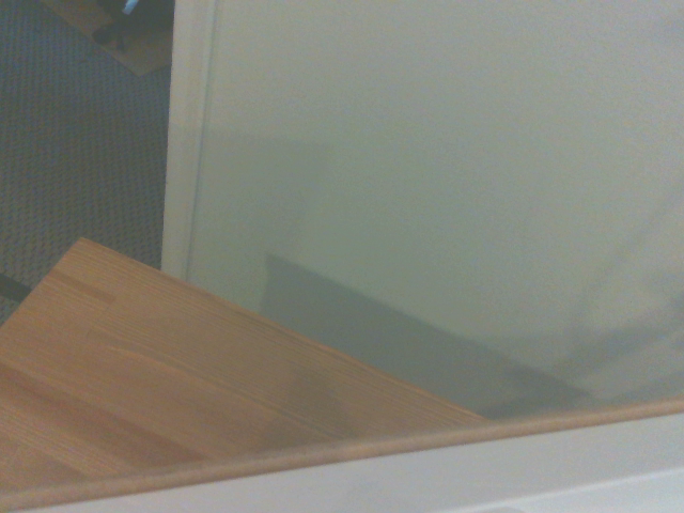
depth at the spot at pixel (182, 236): 978 millimeters
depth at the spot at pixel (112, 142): 1852 millimeters
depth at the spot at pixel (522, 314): 827 millimeters
